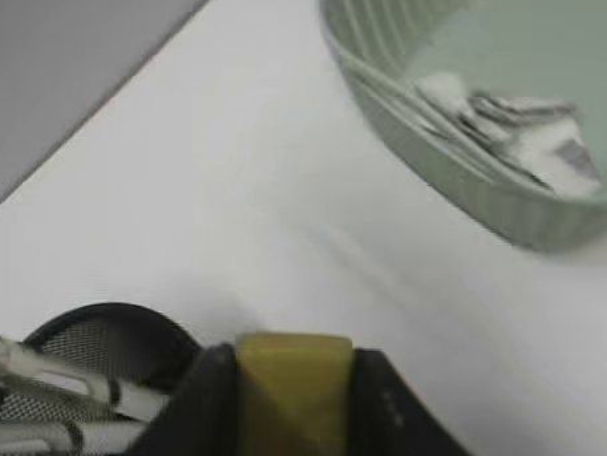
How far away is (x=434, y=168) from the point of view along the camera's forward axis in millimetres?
275

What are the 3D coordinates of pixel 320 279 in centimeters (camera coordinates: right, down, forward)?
(0.8, 2.4, 30.9)

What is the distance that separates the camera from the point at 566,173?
0.305m

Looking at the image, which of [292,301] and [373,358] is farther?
[292,301]

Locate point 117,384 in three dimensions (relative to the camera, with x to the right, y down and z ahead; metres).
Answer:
(-0.066, 0.055, 0.229)

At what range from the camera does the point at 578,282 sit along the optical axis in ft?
0.947

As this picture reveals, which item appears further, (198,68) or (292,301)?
(198,68)

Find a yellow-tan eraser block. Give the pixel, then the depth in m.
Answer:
[291, 438], 0.108 m

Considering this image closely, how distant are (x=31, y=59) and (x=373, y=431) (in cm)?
28.8

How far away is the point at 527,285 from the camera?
29.2 centimetres

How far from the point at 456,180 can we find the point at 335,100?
0.100 metres

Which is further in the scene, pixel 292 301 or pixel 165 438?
pixel 292 301

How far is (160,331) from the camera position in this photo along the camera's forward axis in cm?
21.5

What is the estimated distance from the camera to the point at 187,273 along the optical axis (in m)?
0.322

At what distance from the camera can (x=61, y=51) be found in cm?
32.8

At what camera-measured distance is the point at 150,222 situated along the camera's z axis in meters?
0.336

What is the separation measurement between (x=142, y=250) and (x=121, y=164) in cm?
5.4

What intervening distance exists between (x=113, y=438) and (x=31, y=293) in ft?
0.456
